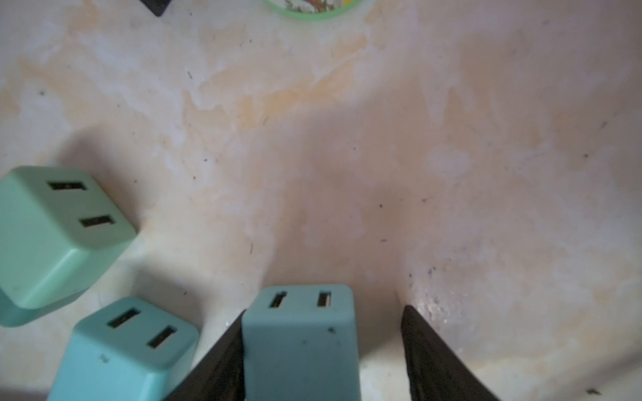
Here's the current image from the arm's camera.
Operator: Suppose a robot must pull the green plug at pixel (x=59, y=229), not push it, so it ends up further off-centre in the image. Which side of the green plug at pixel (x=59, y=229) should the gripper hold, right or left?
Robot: Left.
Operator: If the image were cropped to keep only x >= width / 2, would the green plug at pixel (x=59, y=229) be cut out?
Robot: Yes.
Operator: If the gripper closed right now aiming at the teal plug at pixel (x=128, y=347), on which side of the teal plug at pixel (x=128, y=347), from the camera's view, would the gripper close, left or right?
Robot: Right.
